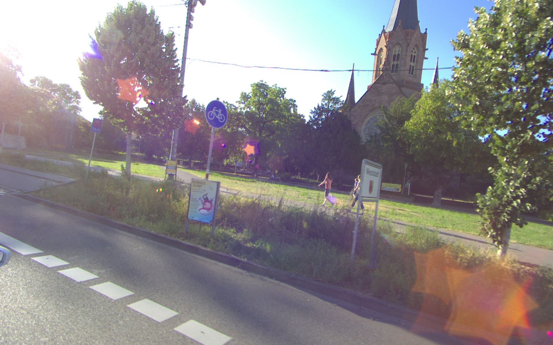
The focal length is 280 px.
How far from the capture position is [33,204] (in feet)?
25.2

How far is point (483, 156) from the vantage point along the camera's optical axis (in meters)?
31.9

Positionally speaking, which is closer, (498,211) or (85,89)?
(498,211)

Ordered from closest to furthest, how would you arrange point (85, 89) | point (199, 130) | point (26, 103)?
1. point (85, 89)
2. point (26, 103)
3. point (199, 130)

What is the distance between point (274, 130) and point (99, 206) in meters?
44.1

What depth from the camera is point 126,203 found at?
8206mm

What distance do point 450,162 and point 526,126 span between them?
2824cm

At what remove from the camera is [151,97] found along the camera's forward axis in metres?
11.6

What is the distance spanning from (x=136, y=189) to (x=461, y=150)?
31817 mm

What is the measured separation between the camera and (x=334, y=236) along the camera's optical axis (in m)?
6.73

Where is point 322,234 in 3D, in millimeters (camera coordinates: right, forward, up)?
(1050, 6691, -1237)

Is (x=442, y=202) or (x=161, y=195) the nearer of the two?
(x=161, y=195)

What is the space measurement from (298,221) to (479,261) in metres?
4.14

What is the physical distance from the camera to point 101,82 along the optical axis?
1139 centimetres

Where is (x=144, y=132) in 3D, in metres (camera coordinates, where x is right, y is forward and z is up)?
(-5.92, 12.65, 2.05)

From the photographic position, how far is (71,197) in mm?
8402

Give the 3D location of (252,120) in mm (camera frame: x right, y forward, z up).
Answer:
(-4373, 48366, 9797)

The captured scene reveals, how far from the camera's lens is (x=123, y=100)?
11163 mm

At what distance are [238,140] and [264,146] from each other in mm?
5431

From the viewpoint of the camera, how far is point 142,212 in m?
7.27

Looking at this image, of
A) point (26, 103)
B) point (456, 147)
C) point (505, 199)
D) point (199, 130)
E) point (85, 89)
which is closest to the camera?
point (505, 199)

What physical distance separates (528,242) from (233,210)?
11814 mm
